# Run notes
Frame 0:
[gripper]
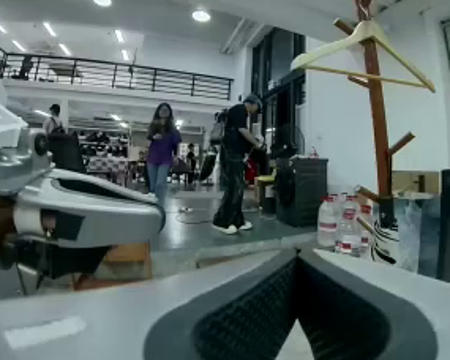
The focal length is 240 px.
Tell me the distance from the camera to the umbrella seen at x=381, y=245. 1.4ft
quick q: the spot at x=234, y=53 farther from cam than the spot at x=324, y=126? yes
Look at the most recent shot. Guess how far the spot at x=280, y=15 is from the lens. 6.9ft
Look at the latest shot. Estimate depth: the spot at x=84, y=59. 19.7ft
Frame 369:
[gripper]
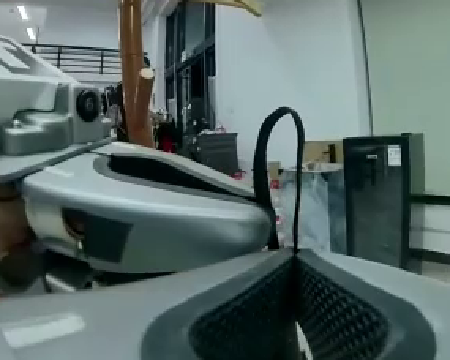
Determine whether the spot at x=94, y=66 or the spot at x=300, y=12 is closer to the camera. the spot at x=300, y=12
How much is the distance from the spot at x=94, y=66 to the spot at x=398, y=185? 22.4ft
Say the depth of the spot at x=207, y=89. 14.1ft
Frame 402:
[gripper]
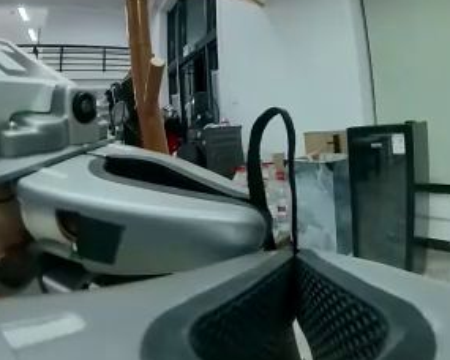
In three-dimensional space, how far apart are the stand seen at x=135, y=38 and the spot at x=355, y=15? 7.0ft
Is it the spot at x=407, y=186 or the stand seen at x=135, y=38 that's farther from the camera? the spot at x=407, y=186
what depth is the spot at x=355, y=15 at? 5.1ft
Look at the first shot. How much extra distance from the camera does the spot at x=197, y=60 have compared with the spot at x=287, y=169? 11.6ft
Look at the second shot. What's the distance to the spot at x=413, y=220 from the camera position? 3.3ft
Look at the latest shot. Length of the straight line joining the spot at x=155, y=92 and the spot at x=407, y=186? 3.9ft
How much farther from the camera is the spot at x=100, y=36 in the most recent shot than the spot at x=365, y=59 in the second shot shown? 12.0ft
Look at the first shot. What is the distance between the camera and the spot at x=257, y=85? 19.6ft
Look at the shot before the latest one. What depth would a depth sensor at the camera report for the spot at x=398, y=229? 3.3ft
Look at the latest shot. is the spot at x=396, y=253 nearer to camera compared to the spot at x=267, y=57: yes
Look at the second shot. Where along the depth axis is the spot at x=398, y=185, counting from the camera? 3.2ft
